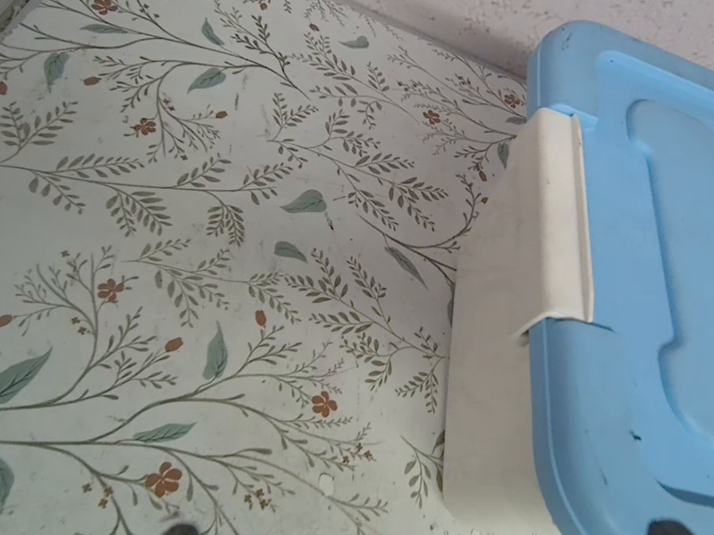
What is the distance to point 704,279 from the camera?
204mm

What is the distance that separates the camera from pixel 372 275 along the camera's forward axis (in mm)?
378

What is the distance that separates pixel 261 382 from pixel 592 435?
21.3 centimetres

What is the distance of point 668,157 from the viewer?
23.1cm

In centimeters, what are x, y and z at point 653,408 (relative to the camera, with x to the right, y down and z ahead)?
(10.3, 4.6, 17.4)

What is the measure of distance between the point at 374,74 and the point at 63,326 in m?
0.29

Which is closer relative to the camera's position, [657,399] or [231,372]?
[657,399]

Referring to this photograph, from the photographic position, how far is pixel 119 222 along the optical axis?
1.166 ft

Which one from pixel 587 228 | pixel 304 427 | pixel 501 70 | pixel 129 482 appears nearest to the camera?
pixel 587 228

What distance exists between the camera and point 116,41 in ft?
1.36

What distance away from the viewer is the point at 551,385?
17.6 centimetres

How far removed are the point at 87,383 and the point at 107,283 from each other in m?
0.06

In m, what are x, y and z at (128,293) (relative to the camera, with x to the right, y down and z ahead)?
(-0.130, 0.014, 0.338)

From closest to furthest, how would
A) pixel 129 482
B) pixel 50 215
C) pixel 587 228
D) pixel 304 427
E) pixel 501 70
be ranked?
1. pixel 587 228
2. pixel 129 482
3. pixel 304 427
4. pixel 50 215
5. pixel 501 70

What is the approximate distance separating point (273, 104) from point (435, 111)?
13.7cm

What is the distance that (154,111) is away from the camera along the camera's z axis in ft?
1.30

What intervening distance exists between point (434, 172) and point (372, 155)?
0.05 m

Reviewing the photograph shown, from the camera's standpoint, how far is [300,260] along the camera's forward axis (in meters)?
0.37

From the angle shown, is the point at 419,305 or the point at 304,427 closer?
the point at 304,427

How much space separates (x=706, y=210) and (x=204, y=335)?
279mm

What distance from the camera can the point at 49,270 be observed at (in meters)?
0.34

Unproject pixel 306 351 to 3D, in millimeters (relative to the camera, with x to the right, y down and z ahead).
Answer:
(-30, 49, 345)

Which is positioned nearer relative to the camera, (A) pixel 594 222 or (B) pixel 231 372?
(A) pixel 594 222
